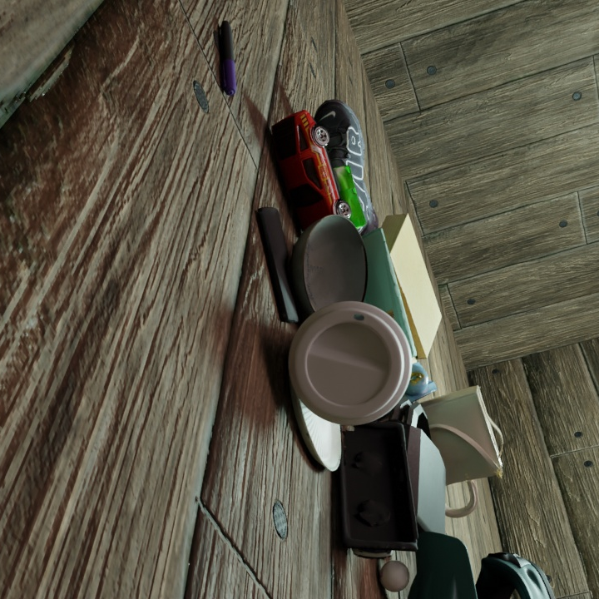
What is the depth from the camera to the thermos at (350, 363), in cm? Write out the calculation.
Edges: (350, 300), (350, 425)
True size across the view ≈ 14.6 cm
Size in the image = 425 − 300 = 125 px
Focal length ≈ 760 px
Distance from the camera = focal length × true size ÷ size in the image = 760 × 14.6 ÷ 125 = 88.8 cm
